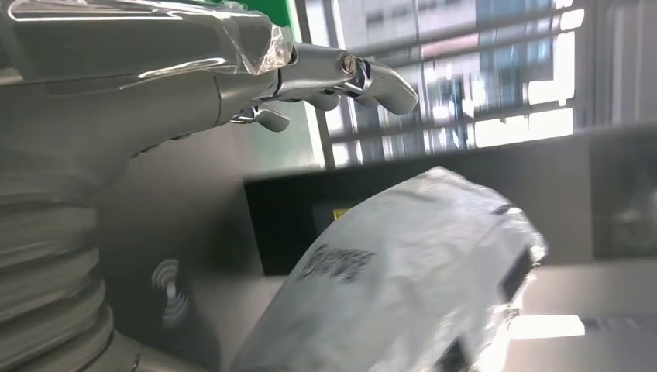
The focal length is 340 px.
Judging by eye, the point at (452, 164) is 14.6 inches from the camera.
distance from the point at (435, 163) to the point at (452, 164) is roughly 0.7 inches
Measured from the camera, the point at (551, 249) is 14.2 inches away.
Seen from the camera, the point at (435, 163) lies at a depth of 14.7 inches.
